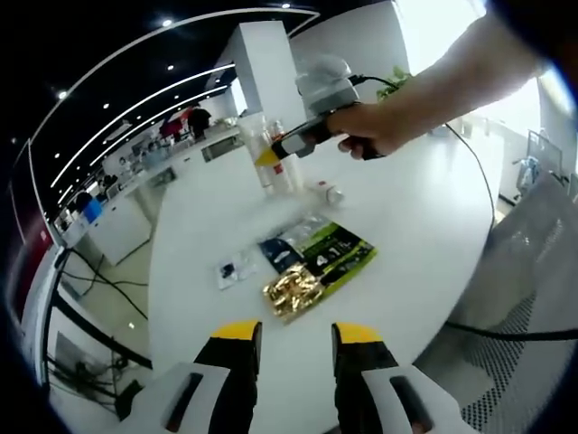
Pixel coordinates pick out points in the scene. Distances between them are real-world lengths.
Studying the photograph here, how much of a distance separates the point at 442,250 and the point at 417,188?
174 millimetres

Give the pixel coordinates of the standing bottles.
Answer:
(278, 176)

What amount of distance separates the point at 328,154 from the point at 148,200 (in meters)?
3.030

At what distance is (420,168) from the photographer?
0.396 meters

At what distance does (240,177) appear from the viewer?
572mm

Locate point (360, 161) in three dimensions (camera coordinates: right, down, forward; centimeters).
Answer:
(17.1, -20.3, 47.8)

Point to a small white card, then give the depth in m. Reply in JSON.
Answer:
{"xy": [230, 269], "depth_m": 0.273}

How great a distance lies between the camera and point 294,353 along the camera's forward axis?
0.541ft

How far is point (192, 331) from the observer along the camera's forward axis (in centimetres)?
20.1

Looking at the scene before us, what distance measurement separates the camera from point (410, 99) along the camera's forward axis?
0.155 meters

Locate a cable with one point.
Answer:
[478,160]

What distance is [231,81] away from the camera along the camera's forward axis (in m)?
3.601

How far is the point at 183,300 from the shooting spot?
24.3 centimetres

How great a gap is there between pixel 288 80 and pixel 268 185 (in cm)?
270.0

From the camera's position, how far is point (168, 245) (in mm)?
375

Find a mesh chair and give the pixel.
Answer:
[533,271]

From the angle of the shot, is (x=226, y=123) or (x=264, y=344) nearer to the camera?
(x=264, y=344)

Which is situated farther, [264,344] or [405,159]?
[405,159]

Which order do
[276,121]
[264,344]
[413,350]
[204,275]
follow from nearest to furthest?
[413,350], [264,344], [204,275], [276,121]

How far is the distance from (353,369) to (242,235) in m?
0.300

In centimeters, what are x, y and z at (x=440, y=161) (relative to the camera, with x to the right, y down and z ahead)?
(41.7, -21.8, 41.8)
